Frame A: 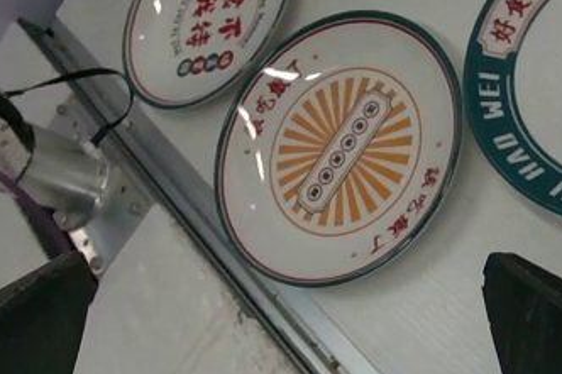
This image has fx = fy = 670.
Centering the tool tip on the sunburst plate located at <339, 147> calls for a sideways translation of 4 cm to the right.
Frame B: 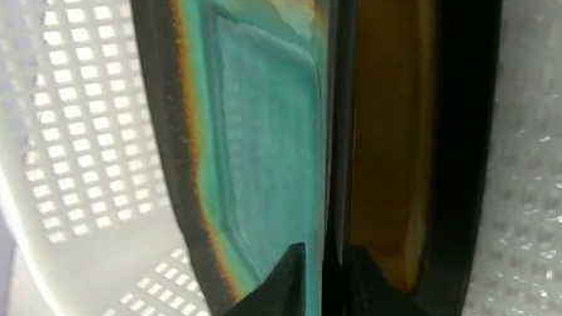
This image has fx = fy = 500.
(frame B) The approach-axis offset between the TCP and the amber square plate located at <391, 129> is 8 cm.
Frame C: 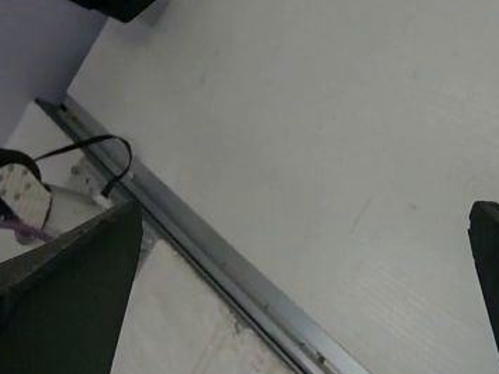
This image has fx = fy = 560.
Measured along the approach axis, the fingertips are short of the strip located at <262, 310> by 11 cm.
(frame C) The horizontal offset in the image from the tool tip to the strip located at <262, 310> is 4 cm to the left.
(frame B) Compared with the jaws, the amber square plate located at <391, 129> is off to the right.
